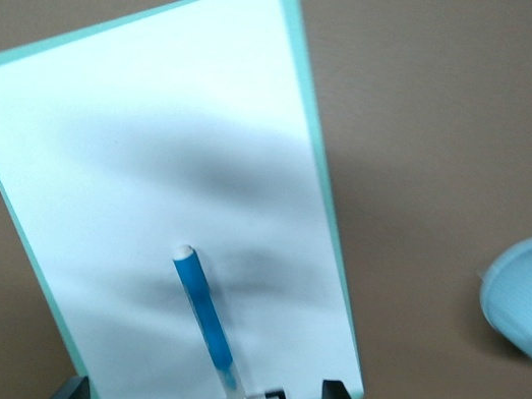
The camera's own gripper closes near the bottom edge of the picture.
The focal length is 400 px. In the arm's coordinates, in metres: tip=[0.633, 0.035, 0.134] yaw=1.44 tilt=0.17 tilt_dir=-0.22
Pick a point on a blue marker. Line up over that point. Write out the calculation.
Blue marker: pixel (186, 260)
Where the gripper would land: (221, 277)
Offset right in the image ≈ -0.023 m
Offset up in the image ≈ 0.016 m
Image right, in the arm's axes = (cos(yaw), sin(yaw)) = (cos(1.44), sin(1.44)) = (0.130, 0.991)
Image up, in the arm's axes = (-sin(yaw), cos(yaw)) = (-0.991, 0.130)
Move = offset right × image right + offset up × image up = -0.023 × (0.130, 0.991) + 0.016 × (-0.991, 0.130) = (-0.019, -0.021) m
New position = tip + move = (0.633, 0.035) + (-0.019, -0.021) = (0.614, 0.014) m
Length of the move = √((-0.019)² + (-0.021)²) = 0.028 m
Already lined up (within 0.02 m)? 0.028 ≥ 0.02, so no
